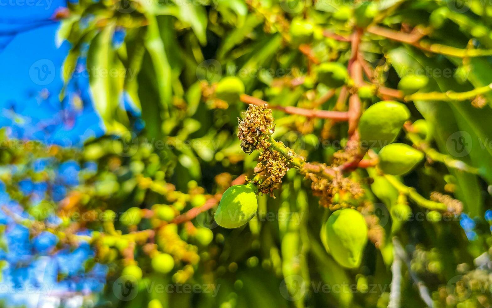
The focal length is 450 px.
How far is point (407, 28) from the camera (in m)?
0.44
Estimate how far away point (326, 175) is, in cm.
23.1
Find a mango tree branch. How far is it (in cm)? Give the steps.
Position in the image: (297, 110)
Opposite edges: (239, 98), (348, 118)
Apparent size = √((348 - 239)² + (118 - 98)²) = 111 px
Real size ≈ 7.2 cm
Depth = focal length · real size / apparent size = 450 · 7.2 / 111 = 29.2 cm
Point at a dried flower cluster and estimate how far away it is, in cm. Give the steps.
Position in the image: (336, 190)
Opposite edges: (306, 177), (361, 198)
Apparent size = √((361 - 306)² + (198 - 177)²) = 59 px
Real size ≈ 3.1 cm
Depth = focal length · real size / apparent size = 450 · 3.1 / 59 = 23.6 cm
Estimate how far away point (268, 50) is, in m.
0.44
